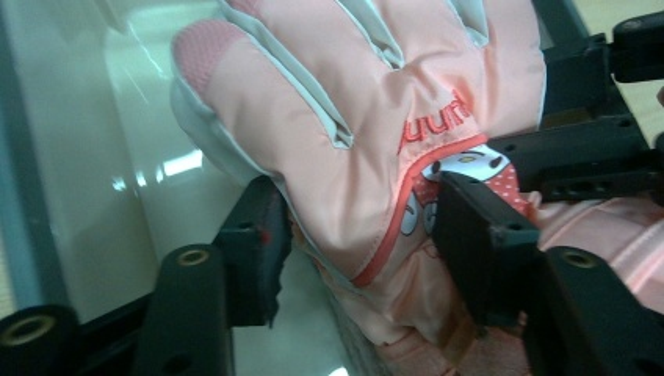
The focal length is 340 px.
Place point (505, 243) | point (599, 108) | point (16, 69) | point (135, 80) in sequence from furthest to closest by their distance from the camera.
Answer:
point (135, 80) > point (599, 108) > point (16, 69) > point (505, 243)

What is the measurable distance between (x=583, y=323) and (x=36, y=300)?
0.096 metres

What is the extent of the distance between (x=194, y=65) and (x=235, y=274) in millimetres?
51

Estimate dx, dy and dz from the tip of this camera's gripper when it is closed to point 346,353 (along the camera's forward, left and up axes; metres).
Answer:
(0.044, 0.003, -0.069)

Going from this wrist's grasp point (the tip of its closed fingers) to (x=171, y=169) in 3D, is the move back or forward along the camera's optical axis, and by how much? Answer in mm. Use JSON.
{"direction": "forward", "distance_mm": 45}

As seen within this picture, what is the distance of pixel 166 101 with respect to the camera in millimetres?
167

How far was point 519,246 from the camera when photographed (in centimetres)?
6.3

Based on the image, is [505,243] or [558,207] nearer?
[505,243]

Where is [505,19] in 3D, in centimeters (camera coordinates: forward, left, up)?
(9.9, -5.1, 4.9)

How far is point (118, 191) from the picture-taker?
0.135 metres

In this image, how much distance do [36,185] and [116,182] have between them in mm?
60

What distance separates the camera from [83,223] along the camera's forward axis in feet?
0.317

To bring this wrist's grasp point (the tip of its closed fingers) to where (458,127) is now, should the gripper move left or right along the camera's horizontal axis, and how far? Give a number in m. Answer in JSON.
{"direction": "right", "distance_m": 0.024}

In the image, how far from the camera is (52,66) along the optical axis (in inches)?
4.22

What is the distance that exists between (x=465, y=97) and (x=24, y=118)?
0.372ft

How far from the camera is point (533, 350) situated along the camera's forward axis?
0.062m

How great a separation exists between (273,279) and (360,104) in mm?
49

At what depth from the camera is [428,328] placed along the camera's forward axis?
87 millimetres

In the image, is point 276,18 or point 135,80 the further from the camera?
point 135,80

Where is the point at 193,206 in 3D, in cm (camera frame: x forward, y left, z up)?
(15.6, 6.4, -0.8)

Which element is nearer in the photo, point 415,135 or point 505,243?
point 505,243

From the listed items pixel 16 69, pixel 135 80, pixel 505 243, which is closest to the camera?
pixel 505 243

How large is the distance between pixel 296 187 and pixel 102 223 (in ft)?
0.241

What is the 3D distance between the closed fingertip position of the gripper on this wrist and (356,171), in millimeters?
28

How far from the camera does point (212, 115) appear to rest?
0.269 ft

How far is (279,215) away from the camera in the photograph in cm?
8.1

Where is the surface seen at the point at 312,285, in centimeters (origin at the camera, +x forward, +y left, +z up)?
(16.1, 0.9, -4.6)
